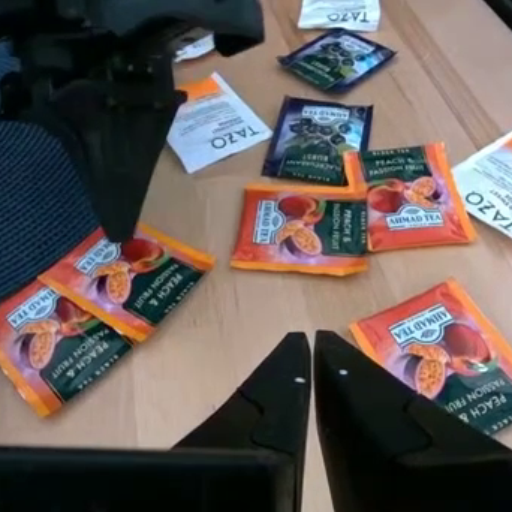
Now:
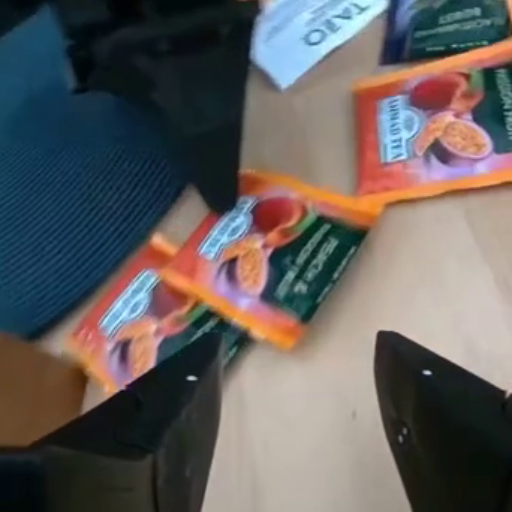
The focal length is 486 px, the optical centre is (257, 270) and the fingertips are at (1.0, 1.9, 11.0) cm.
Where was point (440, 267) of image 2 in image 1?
[282, 315]
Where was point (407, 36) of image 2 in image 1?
[282, 161]
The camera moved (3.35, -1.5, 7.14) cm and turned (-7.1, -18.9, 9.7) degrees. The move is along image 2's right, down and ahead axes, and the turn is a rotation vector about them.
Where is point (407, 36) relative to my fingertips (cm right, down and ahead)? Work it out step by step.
In image 1: (282, 161)
Lens distortion: small
Corrected for the turn = (282, 161) rotated by (7.1, 18.9, -9.7) degrees = (428, 68)
Parallax in y = 68 - 36 = 32 px
Pixels from centre = 68 - 270 = -202 px
Depth = (focal length * move down - pixels from centre * move ahead) / parallax = (486 * (-1.5) - (-202) * 7.14) / 32 = (-729 - (-1442.28)) / 32 = 713.28 / 32 = 22.3 cm
Right of the camera = (x - centre x) * depth / focal length = (407 - 257) * 22.3 / 486 = 6.9 cm
Down from the camera = (y - centre y) * depth / focal length = (36 - 270) * 22.3 / 486 = -10.7 cm
From the fingertips = (right, down, depth) - fingertips = (6.9, -10.7, 22.3) - (1.0, 1.9, 11.0) = (5.9, -12.6, 11.3) cm
Between the fingers? no
